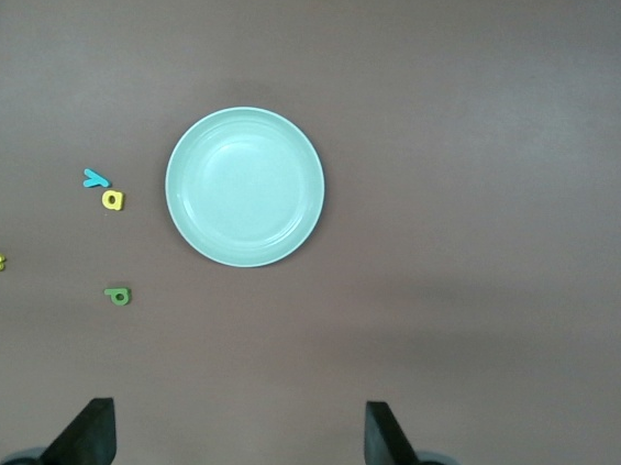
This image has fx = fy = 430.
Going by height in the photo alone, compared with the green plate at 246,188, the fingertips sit lower.
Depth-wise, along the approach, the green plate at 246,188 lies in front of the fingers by 0.40 m.
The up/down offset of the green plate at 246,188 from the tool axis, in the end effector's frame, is 0.10 m up.
